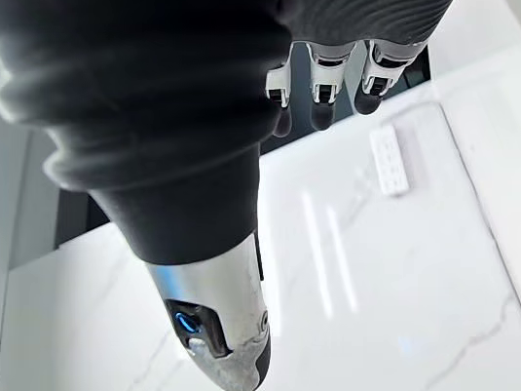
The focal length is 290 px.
Is the white barcode label @ (385, 147)'s width under 0.2m? Answer: Yes
Work out how far the white barcode label @ (385, 147) is from the camera's viewpoint. In m, please. Leave out the unit. Answer: 0.852
